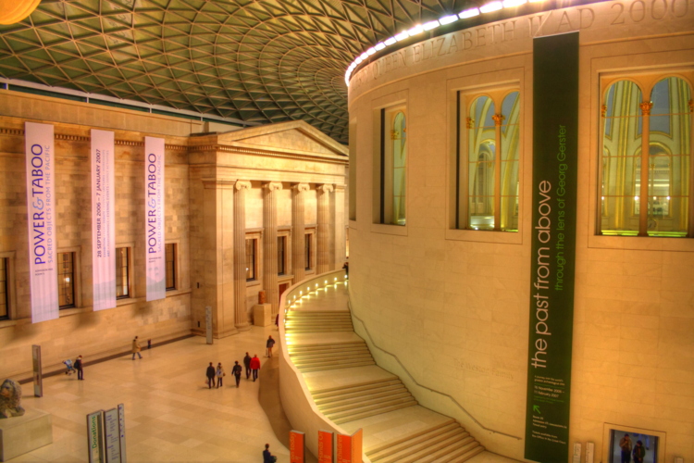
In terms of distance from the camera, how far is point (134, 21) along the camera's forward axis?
25.0m

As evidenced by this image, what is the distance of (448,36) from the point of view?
52.0 ft

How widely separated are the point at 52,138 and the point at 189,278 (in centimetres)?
1069

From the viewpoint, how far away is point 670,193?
1520 cm

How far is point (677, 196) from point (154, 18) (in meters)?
23.9

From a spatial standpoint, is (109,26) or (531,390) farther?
(109,26)

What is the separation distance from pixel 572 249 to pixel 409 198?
5674 mm

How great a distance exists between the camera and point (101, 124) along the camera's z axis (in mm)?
23953

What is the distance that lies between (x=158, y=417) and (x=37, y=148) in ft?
39.8

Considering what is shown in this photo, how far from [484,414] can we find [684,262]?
703cm

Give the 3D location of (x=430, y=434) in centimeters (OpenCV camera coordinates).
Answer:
(254, 616, 1522)

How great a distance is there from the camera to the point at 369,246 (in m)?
20.0

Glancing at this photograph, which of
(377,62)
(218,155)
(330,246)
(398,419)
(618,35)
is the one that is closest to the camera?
(618,35)

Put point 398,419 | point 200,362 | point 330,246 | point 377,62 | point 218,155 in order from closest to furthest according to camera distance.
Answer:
point 398,419 → point 377,62 → point 200,362 → point 218,155 → point 330,246

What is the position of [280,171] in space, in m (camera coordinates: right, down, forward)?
(-4.32, -3.90, 32.81)

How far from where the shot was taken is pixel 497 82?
48.9ft

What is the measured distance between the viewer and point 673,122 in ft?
55.9

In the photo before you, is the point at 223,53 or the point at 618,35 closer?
the point at 618,35

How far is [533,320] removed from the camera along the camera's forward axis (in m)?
14.3

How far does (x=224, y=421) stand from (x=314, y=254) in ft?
68.0

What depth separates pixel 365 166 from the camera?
20234mm

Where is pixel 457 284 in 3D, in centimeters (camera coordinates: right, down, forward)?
(350, 168, 1589)
